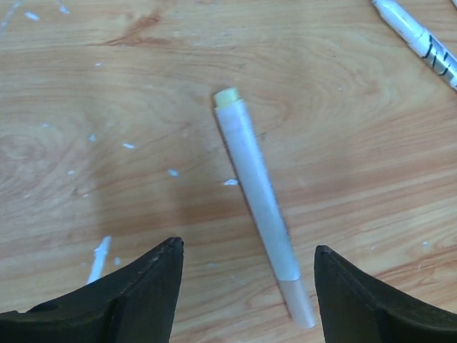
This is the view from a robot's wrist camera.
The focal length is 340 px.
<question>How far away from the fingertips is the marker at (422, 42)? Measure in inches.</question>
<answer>5.2 in</answer>
